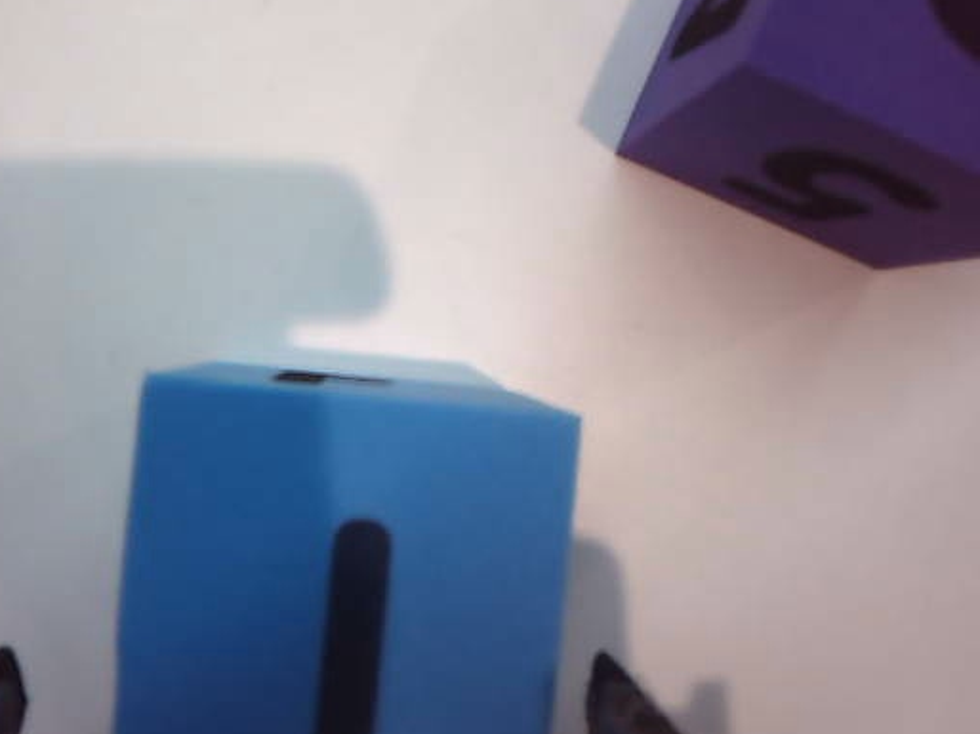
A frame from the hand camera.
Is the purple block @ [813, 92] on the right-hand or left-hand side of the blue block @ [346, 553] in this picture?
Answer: Right
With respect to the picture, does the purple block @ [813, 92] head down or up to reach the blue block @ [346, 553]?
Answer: Down
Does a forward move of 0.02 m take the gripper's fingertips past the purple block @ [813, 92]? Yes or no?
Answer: No
